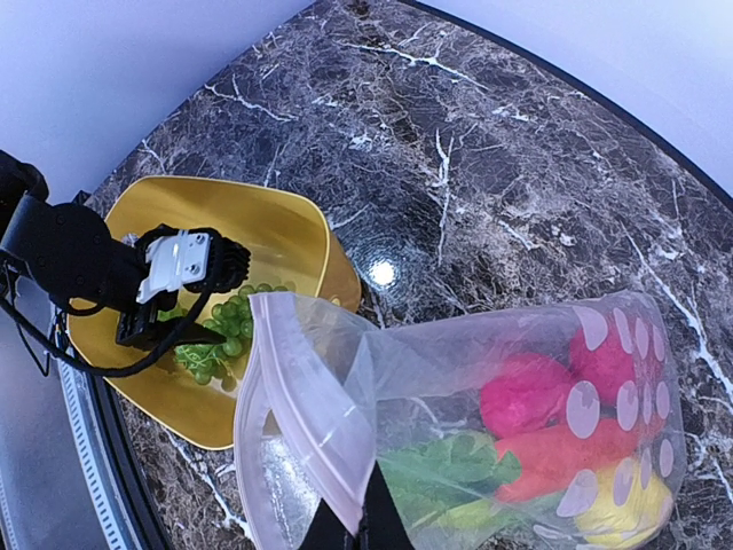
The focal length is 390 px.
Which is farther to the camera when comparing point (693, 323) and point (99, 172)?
point (99, 172)

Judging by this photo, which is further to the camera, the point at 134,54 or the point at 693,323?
the point at 134,54

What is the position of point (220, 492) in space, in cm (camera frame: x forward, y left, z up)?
(35.1, 14.2, -22.6)

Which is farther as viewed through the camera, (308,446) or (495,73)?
(495,73)

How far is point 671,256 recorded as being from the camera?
287mm

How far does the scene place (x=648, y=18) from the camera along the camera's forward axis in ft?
0.813

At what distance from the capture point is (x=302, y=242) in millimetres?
390

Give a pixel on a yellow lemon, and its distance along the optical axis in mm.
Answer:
(619,510), 196 mm

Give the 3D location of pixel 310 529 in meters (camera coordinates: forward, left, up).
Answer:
(0.062, 0.008, -0.047)

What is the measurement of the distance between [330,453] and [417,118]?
0.434 metres

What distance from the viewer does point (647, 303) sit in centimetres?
27.4

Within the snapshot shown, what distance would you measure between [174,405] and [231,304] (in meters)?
0.117

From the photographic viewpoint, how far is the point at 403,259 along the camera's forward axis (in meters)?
0.381

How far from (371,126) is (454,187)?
0.464ft

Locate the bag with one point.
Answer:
(458, 413)

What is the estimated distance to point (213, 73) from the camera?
0.661 meters

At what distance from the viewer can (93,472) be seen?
41.4 centimetres

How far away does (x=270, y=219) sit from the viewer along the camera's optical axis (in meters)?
0.375

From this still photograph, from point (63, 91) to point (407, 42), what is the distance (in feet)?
2.005
